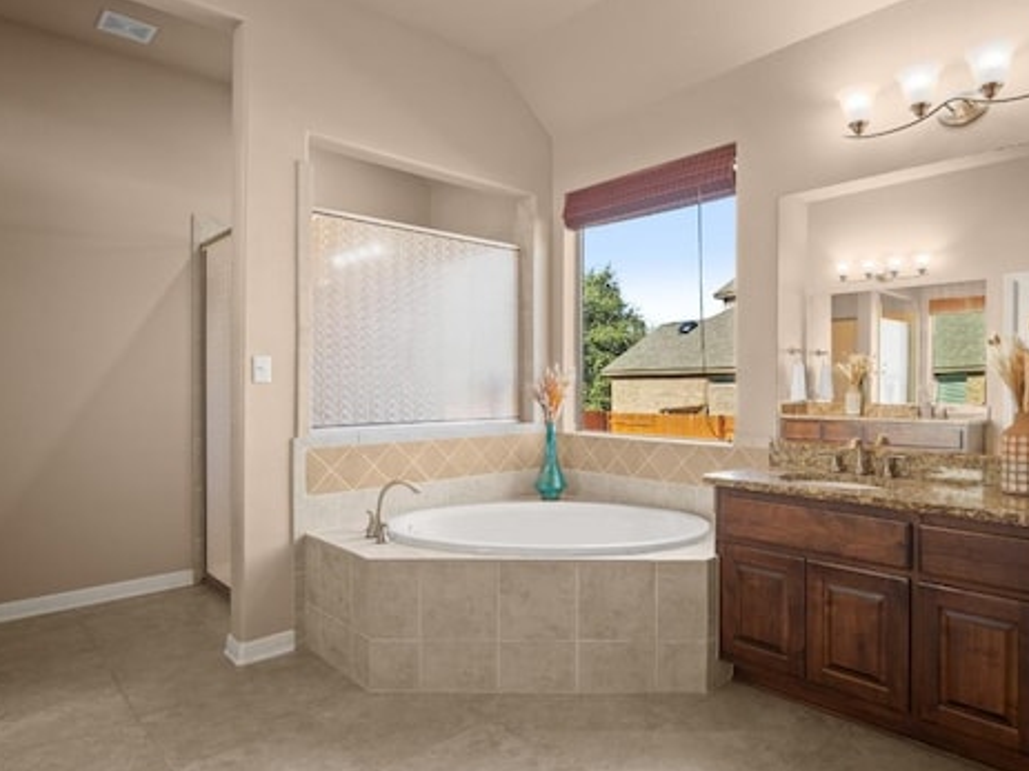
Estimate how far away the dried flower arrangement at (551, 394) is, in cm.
388.6
